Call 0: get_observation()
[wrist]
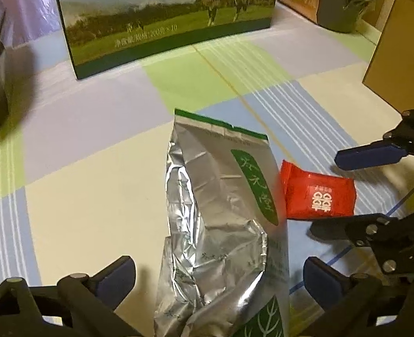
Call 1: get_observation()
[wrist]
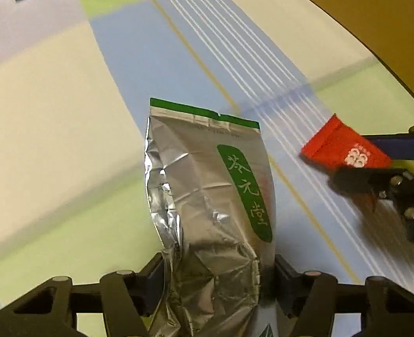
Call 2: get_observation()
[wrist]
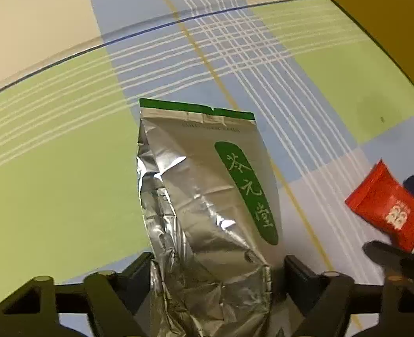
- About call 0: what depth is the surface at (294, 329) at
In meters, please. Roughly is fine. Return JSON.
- {"result_m": 0.16}
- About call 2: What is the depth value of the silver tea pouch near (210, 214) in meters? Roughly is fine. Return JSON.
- {"result_m": 0.13}
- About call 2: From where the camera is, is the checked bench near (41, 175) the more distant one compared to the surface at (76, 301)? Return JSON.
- {"result": true}
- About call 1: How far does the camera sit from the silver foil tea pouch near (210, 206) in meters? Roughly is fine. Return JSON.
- {"result_m": 0.13}
